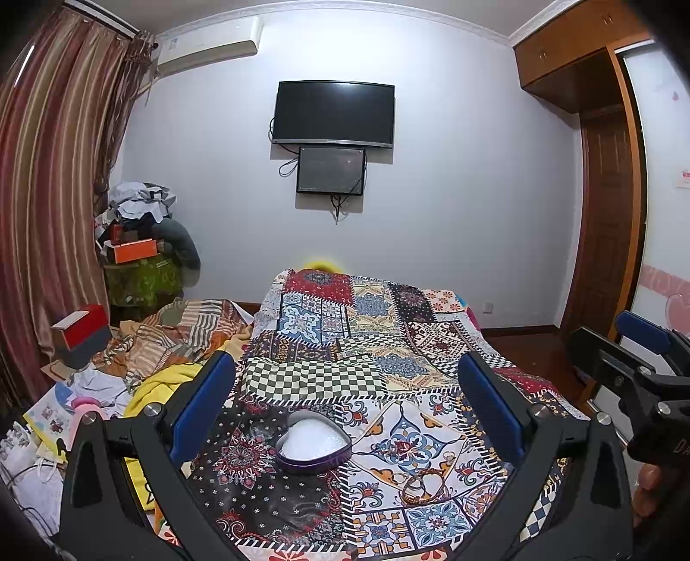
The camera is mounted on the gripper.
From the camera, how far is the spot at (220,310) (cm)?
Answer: 108.0 cm
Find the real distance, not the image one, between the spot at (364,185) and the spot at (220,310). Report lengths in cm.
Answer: 109.5 cm
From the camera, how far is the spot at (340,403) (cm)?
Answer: 39.9 cm
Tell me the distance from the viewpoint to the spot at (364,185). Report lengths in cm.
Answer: 157.3 cm
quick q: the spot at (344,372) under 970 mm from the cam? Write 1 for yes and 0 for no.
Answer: 1
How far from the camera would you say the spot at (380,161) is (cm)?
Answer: 153.3 cm
